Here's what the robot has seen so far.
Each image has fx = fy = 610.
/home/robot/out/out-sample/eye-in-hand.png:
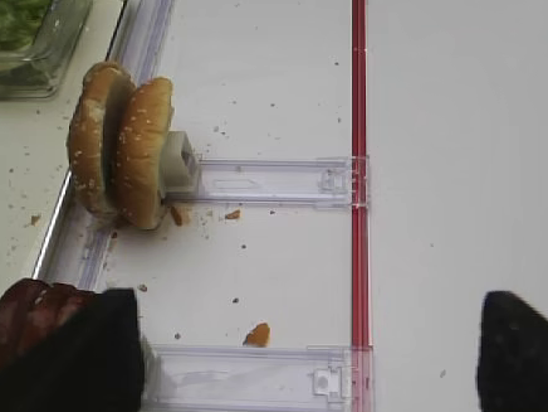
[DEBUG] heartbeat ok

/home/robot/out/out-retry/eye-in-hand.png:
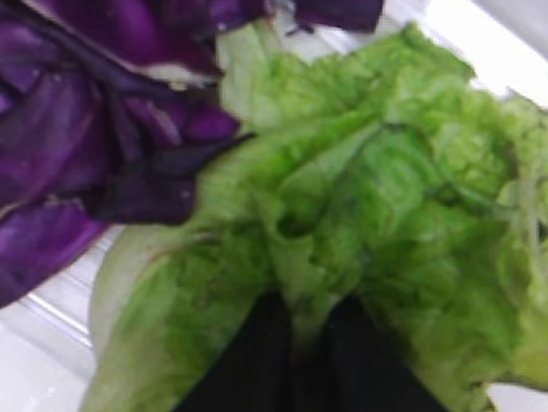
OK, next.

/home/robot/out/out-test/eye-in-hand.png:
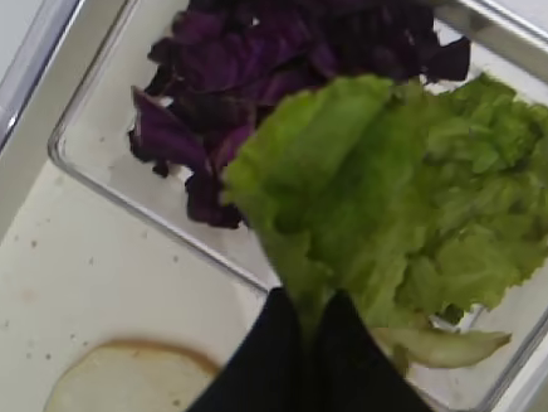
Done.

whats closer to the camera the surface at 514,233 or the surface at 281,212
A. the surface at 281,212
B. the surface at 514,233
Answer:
A
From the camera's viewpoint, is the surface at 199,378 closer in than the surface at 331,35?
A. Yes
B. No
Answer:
B
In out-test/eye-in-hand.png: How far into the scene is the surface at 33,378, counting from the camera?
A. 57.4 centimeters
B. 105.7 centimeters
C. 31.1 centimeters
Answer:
C
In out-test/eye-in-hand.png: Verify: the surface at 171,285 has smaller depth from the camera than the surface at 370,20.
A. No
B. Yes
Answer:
A
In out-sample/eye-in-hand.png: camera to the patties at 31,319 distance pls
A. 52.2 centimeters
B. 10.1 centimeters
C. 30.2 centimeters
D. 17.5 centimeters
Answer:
C
